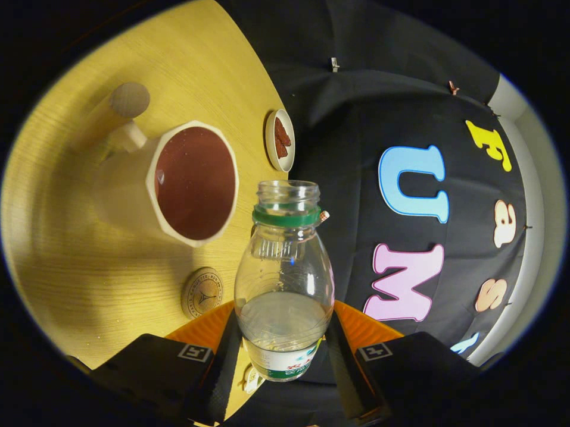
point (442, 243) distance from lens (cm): 55.0
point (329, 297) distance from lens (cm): 10.0
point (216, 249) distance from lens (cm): 30.0
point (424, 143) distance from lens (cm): 61.8
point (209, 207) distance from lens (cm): 14.3
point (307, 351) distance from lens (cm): 9.7
